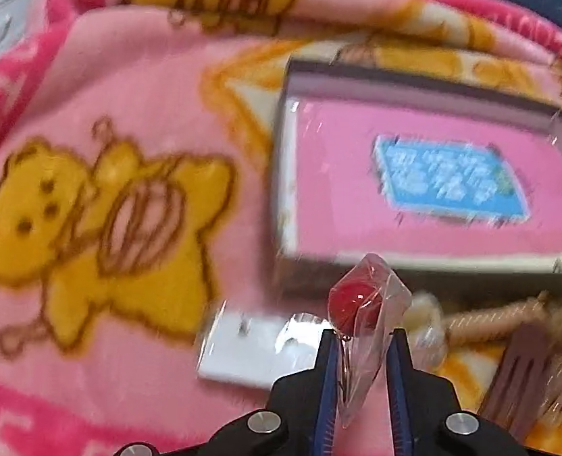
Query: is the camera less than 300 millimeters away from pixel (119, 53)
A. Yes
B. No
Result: B. No
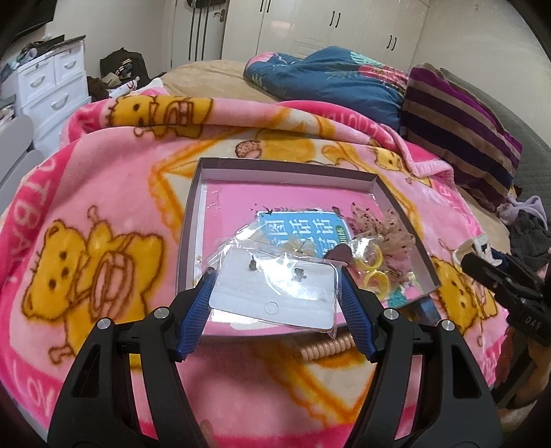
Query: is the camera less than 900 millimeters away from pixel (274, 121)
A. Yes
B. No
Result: A. Yes
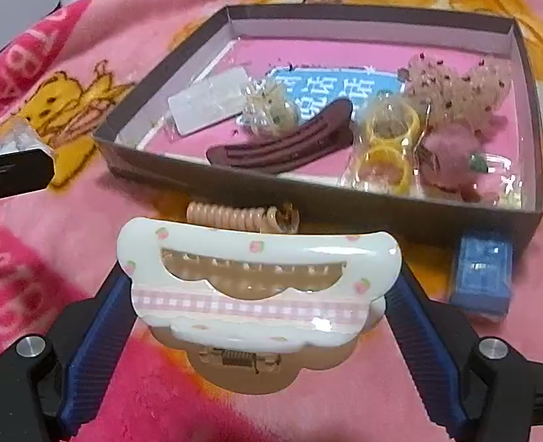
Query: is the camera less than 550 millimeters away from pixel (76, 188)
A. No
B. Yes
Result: B. Yes
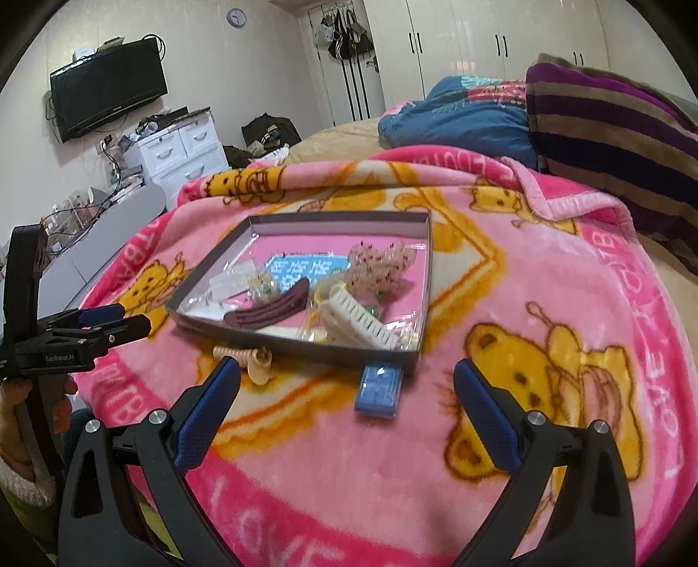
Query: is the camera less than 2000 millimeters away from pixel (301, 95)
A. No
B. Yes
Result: A. No
